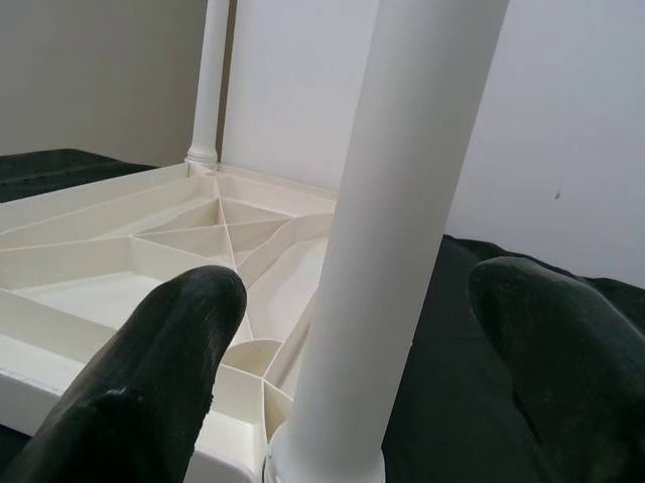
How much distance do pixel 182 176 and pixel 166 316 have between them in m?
0.60

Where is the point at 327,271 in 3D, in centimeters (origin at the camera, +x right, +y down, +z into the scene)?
(0.2, 1.2, 14.1)

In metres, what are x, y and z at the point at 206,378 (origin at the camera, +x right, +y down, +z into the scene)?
(-0.022, 0.027, 0.076)

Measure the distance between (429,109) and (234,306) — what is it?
76 mm

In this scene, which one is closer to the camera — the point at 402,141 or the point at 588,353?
the point at 588,353

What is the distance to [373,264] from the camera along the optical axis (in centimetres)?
12.9

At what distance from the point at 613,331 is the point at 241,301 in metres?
0.08

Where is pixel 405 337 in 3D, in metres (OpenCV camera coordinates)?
(0.029, 0.035, 0.140)

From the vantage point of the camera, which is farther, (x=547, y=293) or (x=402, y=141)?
(x=402, y=141)

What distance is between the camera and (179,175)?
0.62m

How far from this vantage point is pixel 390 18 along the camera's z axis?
0.375 feet

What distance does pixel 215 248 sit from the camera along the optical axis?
0.40m

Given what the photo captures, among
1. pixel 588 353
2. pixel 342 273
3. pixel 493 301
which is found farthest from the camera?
pixel 342 273

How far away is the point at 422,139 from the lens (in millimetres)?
117

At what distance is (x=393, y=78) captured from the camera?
0.12 m

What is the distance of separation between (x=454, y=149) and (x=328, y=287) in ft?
0.20

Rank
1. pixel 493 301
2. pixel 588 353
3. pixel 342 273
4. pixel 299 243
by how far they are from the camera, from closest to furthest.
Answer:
pixel 588 353 < pixel 493 301 < pixel 342 273 < pixel 299 243

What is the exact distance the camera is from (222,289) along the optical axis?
0.09 m

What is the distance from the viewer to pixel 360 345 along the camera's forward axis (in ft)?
0.45

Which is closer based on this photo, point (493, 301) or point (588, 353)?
point (588, 353)

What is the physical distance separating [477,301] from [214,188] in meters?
0.59

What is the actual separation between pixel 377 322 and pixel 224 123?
0.58 meters

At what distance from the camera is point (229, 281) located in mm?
94
